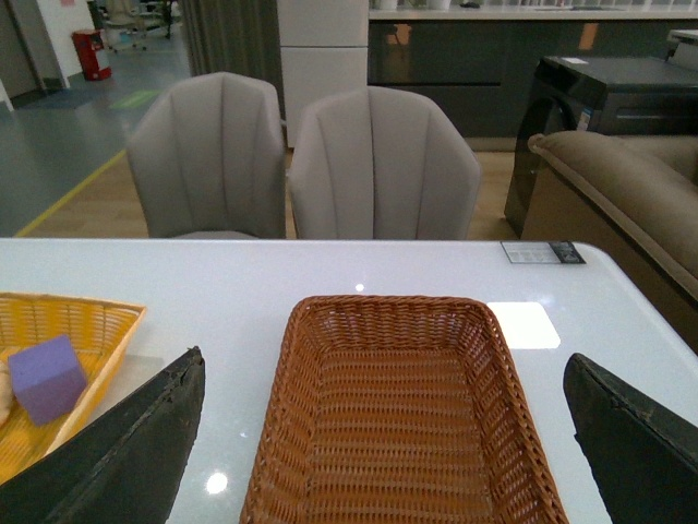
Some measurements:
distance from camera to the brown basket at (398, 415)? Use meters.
about 0.477 meters

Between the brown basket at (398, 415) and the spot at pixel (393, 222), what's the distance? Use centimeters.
about 68.4 centimeters

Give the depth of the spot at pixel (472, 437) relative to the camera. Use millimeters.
about 453 millimeters

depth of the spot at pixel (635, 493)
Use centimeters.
about 7.8 centimeters

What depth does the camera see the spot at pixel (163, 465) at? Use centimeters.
about 8.1 centimeters

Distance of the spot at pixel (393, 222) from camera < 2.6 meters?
yes

